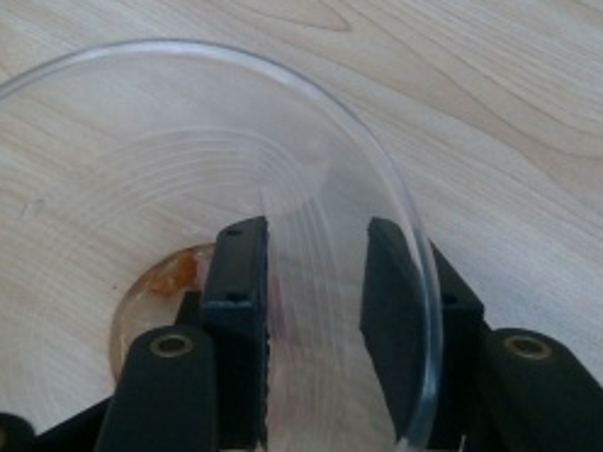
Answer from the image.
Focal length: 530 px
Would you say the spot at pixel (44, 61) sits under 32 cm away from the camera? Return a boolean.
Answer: true
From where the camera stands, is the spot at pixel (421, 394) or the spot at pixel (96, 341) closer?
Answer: Pretty sure it's the spot at pixel (421, 394).
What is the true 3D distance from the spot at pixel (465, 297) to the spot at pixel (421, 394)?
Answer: Close to 1.6 cm.
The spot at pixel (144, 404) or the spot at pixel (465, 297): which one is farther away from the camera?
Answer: The spot at pixel (465, 297).
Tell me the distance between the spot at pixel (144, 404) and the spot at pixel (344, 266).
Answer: Best guess: 9.8 cm.
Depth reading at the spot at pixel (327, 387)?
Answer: Maybe 14.7 cm.
